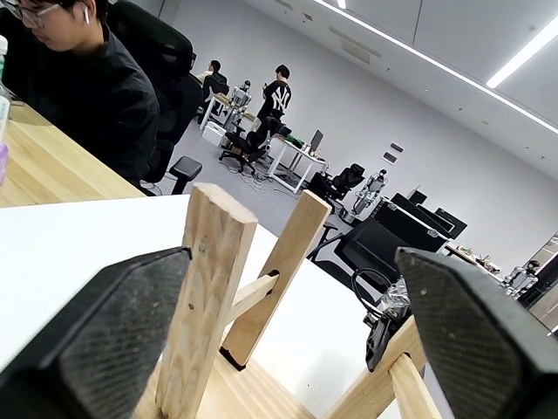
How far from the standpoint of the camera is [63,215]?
0.403 metres

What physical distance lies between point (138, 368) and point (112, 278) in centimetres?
2.4

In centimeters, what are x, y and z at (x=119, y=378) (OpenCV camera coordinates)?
(-3.8, 3.4, 6.0)

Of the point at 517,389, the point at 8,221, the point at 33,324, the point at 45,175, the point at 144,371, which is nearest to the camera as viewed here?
the point at 517,389

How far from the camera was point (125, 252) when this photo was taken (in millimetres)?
407

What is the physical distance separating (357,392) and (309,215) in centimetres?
19.2

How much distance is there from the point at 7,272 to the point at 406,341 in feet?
1.415

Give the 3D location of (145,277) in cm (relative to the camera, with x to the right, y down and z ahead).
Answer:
(-3.8, 1.2, 6.9)

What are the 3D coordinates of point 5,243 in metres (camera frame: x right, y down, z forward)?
(-0.341, 0.015, 0.315)

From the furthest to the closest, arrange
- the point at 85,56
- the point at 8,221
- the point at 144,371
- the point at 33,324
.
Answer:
the point at 85,56
the point at 8,221
the point at 33,324
the point at 144,371

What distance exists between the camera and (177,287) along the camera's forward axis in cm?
8.8

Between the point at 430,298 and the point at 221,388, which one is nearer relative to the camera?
the point at 430,298

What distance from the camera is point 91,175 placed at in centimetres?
57.6

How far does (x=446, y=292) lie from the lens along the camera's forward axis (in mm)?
68

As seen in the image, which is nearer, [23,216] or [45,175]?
[23,216]

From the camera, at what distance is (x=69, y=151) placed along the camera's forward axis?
61.5cm

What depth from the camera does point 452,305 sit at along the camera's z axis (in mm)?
66

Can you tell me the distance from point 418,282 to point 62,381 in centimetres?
8.9

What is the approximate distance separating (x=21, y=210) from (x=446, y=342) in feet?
1.685

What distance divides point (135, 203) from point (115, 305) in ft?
1.805

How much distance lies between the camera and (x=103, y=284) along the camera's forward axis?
0.060 meters

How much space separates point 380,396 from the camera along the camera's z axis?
0.264 meters

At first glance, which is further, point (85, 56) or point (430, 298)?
point (85, 56)
